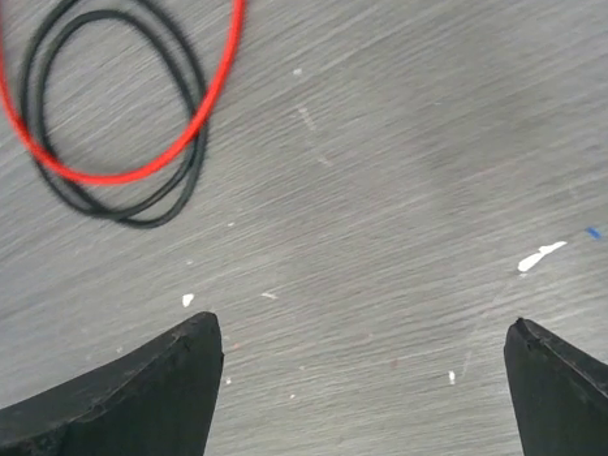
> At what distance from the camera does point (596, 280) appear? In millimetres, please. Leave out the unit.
268
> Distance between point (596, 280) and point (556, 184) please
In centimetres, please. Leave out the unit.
5
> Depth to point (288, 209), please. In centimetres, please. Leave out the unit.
34
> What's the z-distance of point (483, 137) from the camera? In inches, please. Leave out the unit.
11
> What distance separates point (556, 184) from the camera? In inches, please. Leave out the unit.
11
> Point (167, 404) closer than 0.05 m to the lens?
No
